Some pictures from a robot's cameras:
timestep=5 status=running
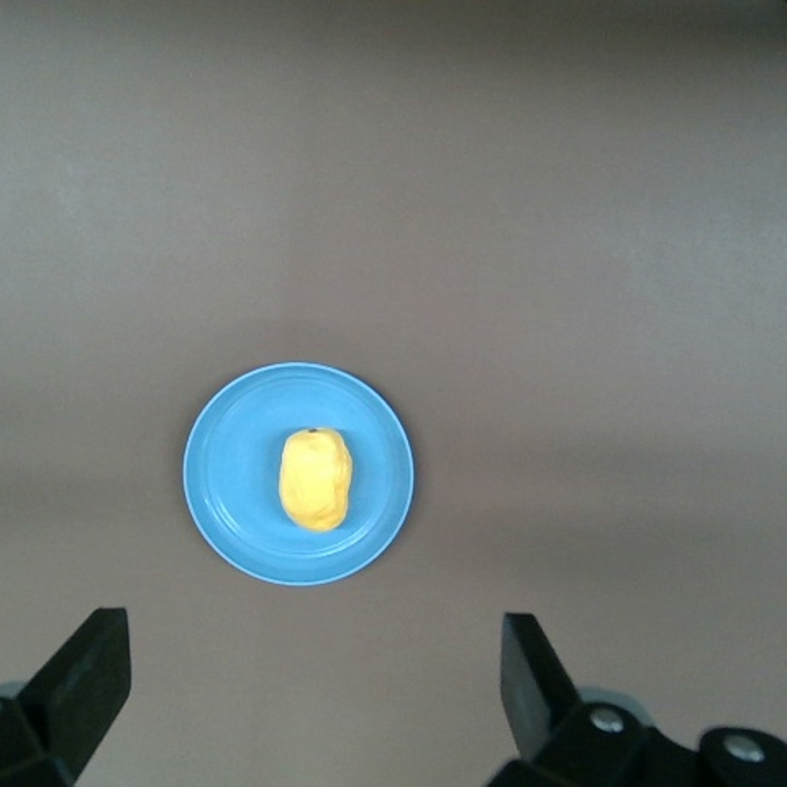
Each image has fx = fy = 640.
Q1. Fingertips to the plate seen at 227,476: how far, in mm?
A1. I estimate 413 mm.

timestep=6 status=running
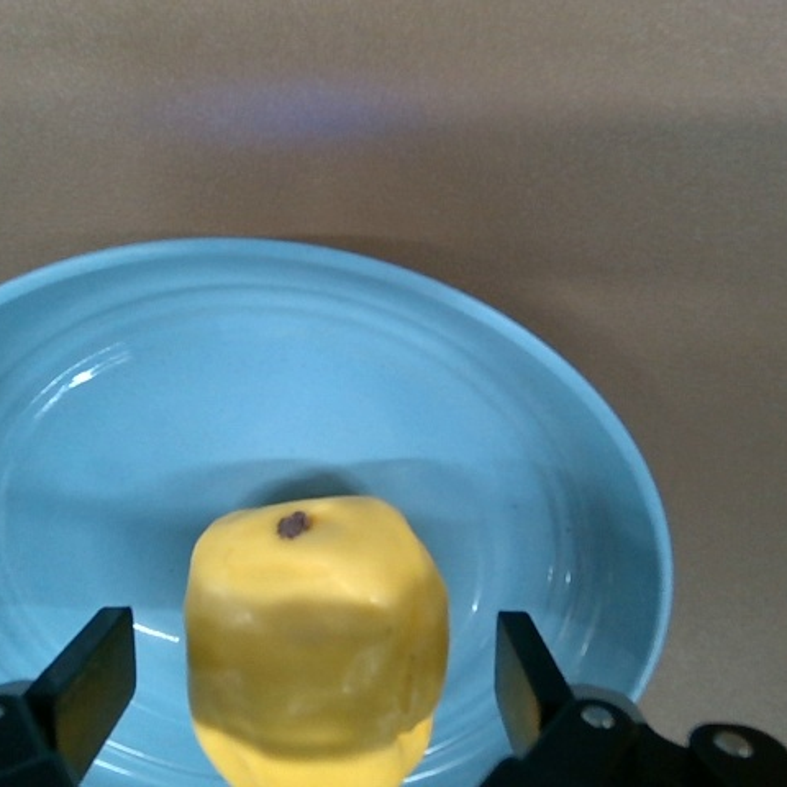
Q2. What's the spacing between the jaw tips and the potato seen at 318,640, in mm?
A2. My estimate: 45 mm.

